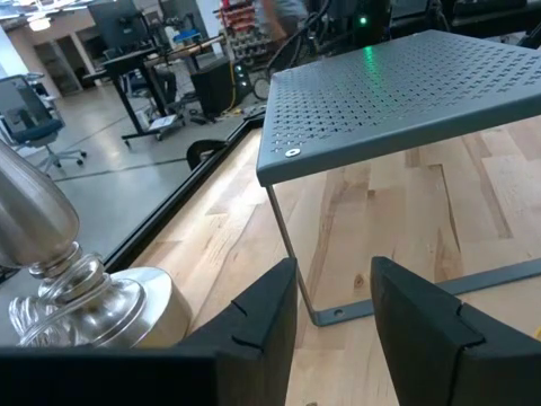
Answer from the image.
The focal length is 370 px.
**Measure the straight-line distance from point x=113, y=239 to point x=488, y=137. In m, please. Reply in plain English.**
~2.59 meters

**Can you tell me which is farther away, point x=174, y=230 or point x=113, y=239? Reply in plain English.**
That would be point x=113, y=239.

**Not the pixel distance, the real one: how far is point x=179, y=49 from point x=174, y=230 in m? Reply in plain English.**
Around 4.61 meters.

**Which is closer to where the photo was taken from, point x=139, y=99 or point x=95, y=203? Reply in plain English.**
Should be point x=95, y=203.

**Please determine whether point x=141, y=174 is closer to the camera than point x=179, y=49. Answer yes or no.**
yes

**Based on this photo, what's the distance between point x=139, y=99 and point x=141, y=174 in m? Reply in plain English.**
Just about 2.07 meters.

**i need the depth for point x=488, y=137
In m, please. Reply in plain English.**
I'd estimate 0.44 meters.

